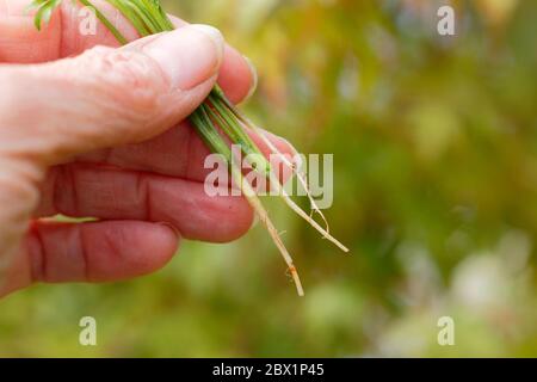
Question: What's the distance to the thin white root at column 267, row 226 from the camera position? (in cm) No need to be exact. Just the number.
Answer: 32

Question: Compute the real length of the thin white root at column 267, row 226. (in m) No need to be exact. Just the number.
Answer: 0.03

